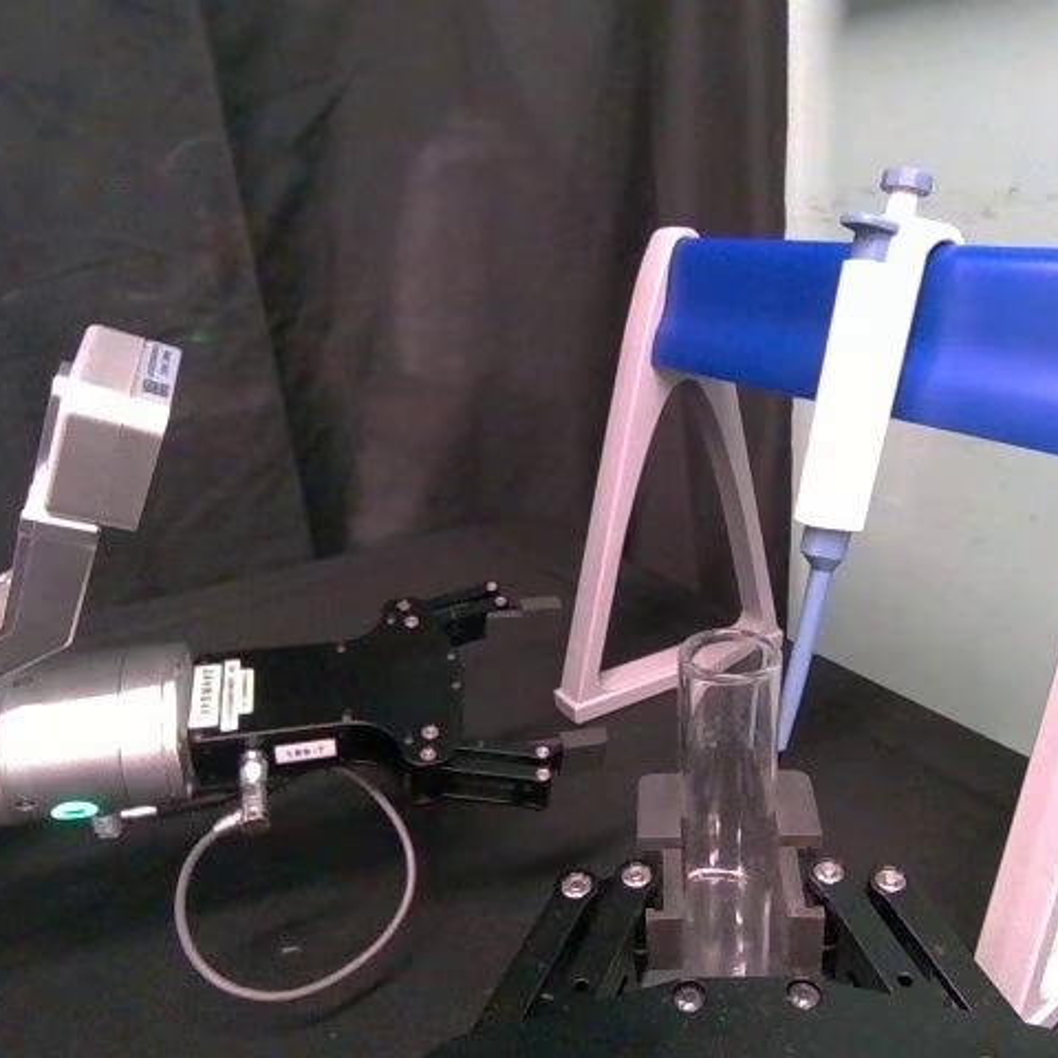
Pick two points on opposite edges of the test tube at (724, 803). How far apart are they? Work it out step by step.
Physical size ≈ 1.5 cm
Opposite edges: (684, 803), (772, 803)
Size in the image = 772 − 684 = 88 px
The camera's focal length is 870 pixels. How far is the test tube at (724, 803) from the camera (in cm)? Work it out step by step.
Depth = focal length × physical size ÷ size in the image = 870 × 1.5 ÷ 88 = 14.8 cm
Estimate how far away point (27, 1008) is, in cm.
33.4
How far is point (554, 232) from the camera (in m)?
0.772
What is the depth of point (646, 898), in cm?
13.6
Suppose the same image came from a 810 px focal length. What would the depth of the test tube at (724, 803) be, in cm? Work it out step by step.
Depth = focal length × physical size ÷ size in the image = 810 × 1.5 ÷ 88 = 13.8 cm
